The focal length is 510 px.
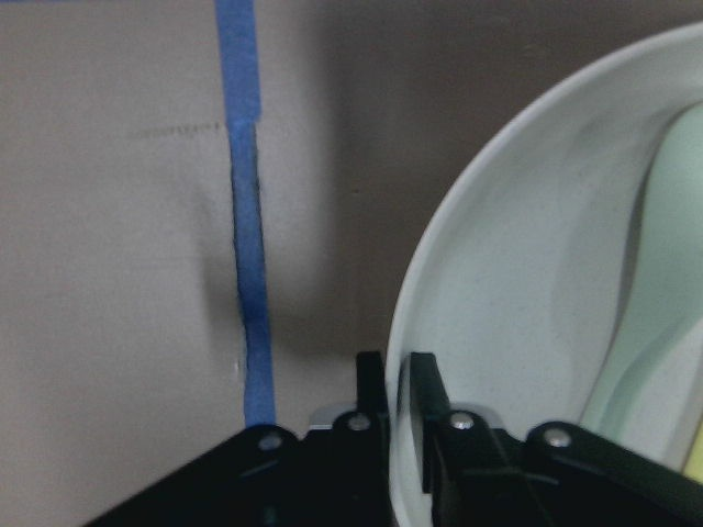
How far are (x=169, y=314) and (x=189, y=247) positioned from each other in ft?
0.072

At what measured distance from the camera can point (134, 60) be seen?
13.5 centimetres

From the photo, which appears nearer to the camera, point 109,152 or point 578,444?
point 578,444

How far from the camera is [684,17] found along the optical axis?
145 millimetres

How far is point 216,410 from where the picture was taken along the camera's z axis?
0.165 m

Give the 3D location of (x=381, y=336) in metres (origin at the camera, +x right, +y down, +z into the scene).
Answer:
(0.007, 0.024, 0.163)

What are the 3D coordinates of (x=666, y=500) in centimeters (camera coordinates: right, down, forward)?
(5.2, 4.1, 8.7)

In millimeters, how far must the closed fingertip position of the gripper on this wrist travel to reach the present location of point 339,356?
20

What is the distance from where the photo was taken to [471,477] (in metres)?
0.086

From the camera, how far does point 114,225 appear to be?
0.146 m

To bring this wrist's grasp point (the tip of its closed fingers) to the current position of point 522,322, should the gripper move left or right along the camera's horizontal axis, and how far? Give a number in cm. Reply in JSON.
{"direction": "right", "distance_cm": 3.7}

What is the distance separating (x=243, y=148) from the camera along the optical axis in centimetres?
14.4

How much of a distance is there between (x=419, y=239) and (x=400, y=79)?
0.152 ft

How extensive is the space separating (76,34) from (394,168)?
0.298ft

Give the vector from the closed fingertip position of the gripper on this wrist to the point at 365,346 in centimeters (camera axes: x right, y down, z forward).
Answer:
(-1.0, -1.2, 0.5)

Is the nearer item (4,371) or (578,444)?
(578,444)

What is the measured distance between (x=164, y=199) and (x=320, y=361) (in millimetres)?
68

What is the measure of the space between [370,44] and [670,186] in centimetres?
9.2

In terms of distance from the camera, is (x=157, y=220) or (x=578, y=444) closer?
(x=578, y=444)

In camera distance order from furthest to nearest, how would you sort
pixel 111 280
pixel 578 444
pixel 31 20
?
1. pixel 111 280
2. pixel 31 20
3. pixel 578 444

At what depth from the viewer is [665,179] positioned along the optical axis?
0.143 m

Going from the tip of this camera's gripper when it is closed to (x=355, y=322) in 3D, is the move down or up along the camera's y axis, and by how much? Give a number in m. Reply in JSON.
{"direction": "up", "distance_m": 0.020}

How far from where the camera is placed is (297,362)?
163mm

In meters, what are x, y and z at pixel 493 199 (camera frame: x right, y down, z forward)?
(0.037, -0.017, 0.142)

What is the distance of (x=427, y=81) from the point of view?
14.4cm

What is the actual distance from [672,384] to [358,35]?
0.146 metres

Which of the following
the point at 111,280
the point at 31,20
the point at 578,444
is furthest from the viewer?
the point at 111,280
